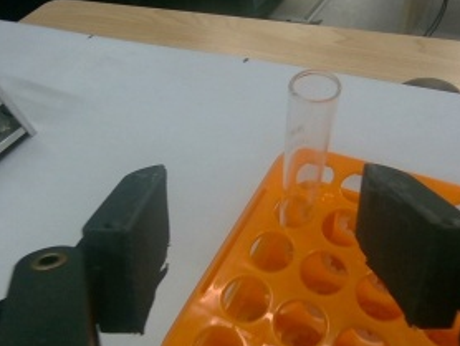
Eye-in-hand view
Input: The test tube near 315,85 — how wide is it in reality? Answer in millimetres.
Output: 14 millimetres
Input: I'd like the distance from the camera to the orange rack near 290,326.
[A] 132 millimetres
[B] 65 millimetres
Output: [A] 132 millimetres
Input: Please tell me the depth of the test tube near 315,85 as seen from the camera.
[A] 57 millimetres
[B] 107 millimetres
Output: [B] 107 millimetres
